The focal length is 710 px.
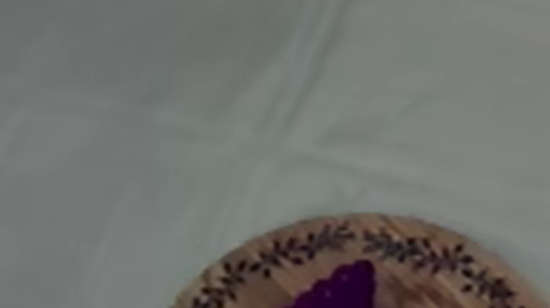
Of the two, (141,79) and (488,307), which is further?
(141,79)

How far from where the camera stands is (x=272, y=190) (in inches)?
20.82

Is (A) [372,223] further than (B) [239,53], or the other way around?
(B) [239,53]

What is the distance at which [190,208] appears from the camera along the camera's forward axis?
1.770 ft

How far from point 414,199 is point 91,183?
26.3 centimetres

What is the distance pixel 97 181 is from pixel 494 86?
0.327 meters

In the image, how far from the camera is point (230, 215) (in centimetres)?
52.7

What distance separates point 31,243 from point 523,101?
16.11 inches

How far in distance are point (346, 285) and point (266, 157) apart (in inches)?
4.98

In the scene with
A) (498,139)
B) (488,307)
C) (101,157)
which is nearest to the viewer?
(488,307)

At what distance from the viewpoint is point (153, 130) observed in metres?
0.584

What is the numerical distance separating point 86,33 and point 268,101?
0.701 feet

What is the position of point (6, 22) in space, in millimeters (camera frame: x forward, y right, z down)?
(702, -285, -139)

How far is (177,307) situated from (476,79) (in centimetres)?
28.2

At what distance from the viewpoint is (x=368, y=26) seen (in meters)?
0.578

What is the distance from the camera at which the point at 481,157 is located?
49.8cm

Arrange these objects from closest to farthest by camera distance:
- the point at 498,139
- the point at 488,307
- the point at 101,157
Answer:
the point at 488,307
the point at 498,139
the point at 101,157

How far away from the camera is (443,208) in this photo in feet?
1.598

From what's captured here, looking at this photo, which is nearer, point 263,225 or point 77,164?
point 263,225

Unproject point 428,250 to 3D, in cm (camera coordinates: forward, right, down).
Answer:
(46.6, 10.3, 6.5)

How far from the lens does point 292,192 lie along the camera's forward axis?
52.3 centimetres

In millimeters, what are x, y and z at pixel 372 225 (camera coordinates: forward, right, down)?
(484, 67, 49)

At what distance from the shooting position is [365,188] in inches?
20.09
